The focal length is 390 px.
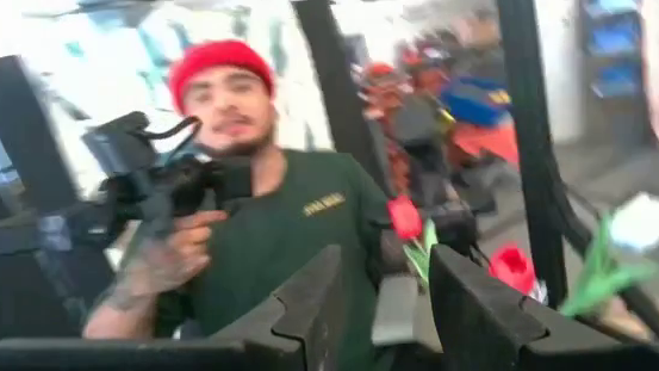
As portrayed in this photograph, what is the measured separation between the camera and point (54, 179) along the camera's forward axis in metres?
1.68

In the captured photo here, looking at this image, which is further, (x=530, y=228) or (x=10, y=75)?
(x=10, y=75)

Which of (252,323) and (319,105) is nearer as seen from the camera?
(252,323)

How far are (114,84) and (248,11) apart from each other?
74.2 cm

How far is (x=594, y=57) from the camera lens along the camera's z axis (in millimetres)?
3375

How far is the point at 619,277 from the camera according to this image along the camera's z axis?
321 mm

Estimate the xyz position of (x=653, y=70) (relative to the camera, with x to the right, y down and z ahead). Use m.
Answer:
(2.681, -0.948, 3.022)

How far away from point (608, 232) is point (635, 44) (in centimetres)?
389.9

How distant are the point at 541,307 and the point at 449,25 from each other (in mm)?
4143

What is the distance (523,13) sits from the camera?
0.43m

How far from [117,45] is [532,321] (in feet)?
7.46

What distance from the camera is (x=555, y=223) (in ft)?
1.56

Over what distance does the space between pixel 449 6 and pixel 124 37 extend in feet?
9.76

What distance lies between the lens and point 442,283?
90mm

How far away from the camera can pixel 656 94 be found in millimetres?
3050

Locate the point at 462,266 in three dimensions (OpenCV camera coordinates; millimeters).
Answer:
(31, 19, 86)

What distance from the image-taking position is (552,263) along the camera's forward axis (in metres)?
0.50

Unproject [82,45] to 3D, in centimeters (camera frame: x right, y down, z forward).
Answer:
(-119.2, -67.4, 193.2)

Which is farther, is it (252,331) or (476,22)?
(476,22)

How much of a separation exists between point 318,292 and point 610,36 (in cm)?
423.8

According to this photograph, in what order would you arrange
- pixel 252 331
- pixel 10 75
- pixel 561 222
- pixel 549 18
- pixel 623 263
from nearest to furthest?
1. pixel 252 331
2. pixel 623 263
3. pixel 561 222
4. pixel 10 75
5. pixel 549 18

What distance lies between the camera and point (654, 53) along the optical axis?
9.794 ft

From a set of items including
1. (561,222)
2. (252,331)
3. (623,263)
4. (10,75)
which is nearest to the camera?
(252,331)
